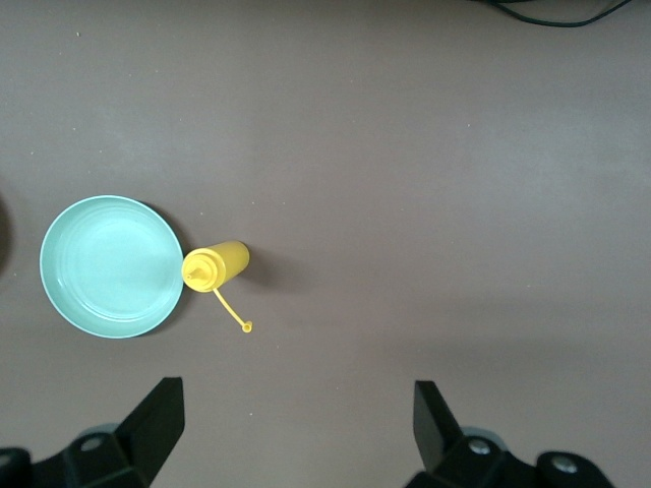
i need the depth for point <549, 183>
Answer in a sentence.
Answer:
Relative to the camera, point <549, 183> sits at a depth of 54.6 cm.
If you stretched a string from point <564, 282> straight to point <243, 116>, how long would it be? Answer in a sentence.
Answer:
The estimated distance from point <243, 116> to point <564, 282> is 50.9 cm.
How far from the camera would you say point <255, 93> is? Answer in a sentence.
Answer:
Point <255, 93> appears at a camera distance of 53.6 cm.
How far does the camera sit from point <564, 282>? Answer in a sentence.
Answer:
Point <564, 282> sits 56.0 cm from the camera.
Between point <318, 248> and point <549, 183>, how far is it? Answer in a sentence.
Answer:
Taking depth into account, point <549, 183> and point <318, 248> are 33.5 cm apart.
Not the pixel distance, the real one: how far is point <255, 93> from point <99, 135>? Answer in a sentence.
Answer:
Measured point to point, point <255, 93> and point <99, 135> are 22.6 cm apart.
In this picture, how far from the camera is point <492, 287>? Answer in a sentence.
Answer:
The distance between the lens and point <492, 287> is 56.1 cm.
What depth does the camera see point <318, 248> at? Answer in a sentence.
Answer:
Point <318, 248> appears at a camera distance of 55.6 cm.
